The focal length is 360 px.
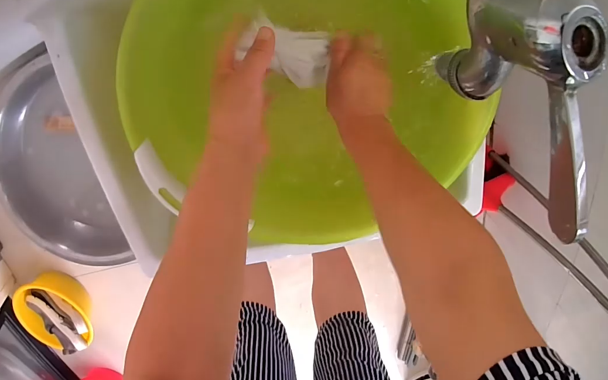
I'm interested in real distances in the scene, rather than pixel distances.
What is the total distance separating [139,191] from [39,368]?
1443mm

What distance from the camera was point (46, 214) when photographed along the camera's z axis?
2.686 feet

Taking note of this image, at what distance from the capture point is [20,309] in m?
0.896

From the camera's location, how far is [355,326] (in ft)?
2.107

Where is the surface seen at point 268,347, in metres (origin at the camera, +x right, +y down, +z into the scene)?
(-0.065, 0.287, 0.613)

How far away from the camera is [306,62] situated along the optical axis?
0.419 metres

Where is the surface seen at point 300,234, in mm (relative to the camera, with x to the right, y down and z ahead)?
(-5, 56, 457)

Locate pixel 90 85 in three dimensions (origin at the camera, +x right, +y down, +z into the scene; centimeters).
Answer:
(-23.6, -13.2, 34.6)

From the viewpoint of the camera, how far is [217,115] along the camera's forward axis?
0.311 metres

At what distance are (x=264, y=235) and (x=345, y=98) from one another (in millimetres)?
195

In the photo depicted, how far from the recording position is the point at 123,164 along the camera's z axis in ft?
1.301

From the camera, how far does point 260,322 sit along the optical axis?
64.6 centimetres

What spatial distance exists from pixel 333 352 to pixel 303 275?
47.9cm

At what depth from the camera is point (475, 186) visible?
1.503 ft

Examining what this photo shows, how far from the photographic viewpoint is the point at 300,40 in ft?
1.322

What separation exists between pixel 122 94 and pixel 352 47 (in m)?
0.261
